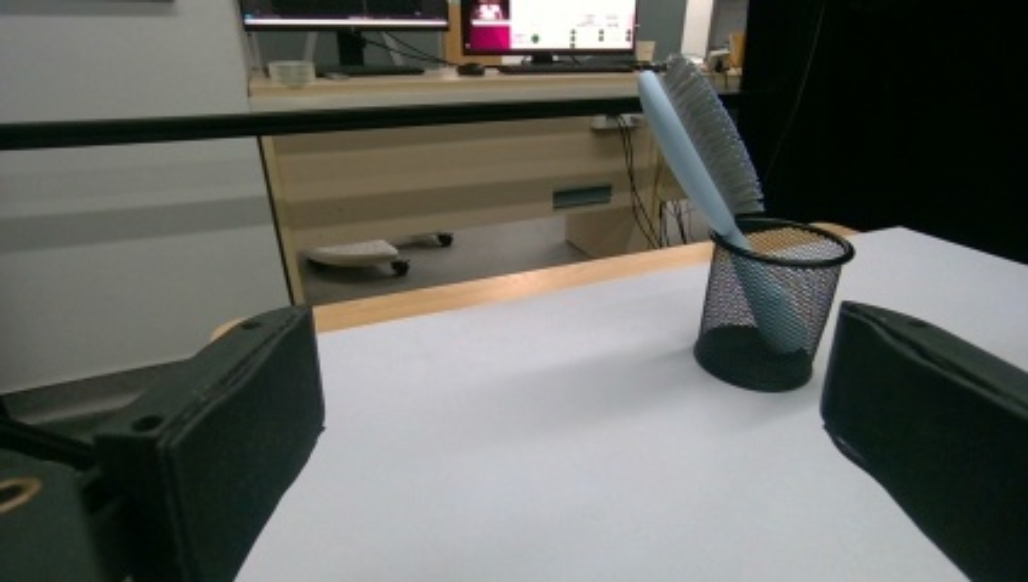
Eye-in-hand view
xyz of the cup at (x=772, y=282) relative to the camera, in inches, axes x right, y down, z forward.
6.3, -0.2, 13.0
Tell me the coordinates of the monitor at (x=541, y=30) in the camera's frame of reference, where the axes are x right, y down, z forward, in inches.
3.5, -34.3, 69.0
